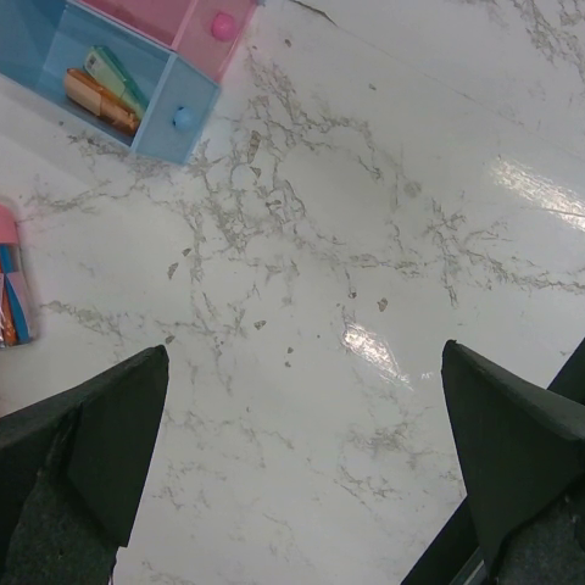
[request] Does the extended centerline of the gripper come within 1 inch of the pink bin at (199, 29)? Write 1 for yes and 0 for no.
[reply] 0
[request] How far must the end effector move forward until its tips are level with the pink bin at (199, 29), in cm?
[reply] 28.0
